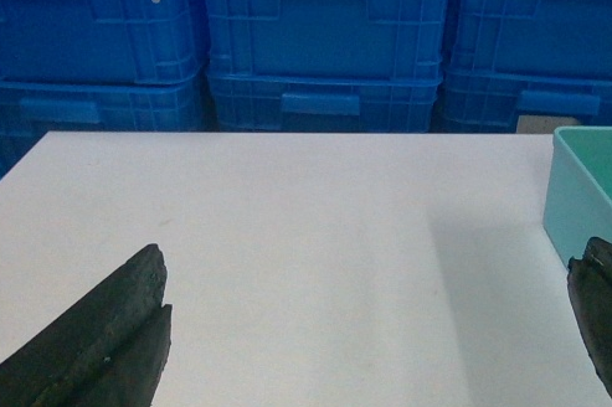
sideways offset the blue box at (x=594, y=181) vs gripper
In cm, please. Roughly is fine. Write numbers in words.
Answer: right by nineteen centimetres
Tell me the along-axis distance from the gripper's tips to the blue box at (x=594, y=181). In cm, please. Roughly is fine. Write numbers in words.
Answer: twenty-three centimetres
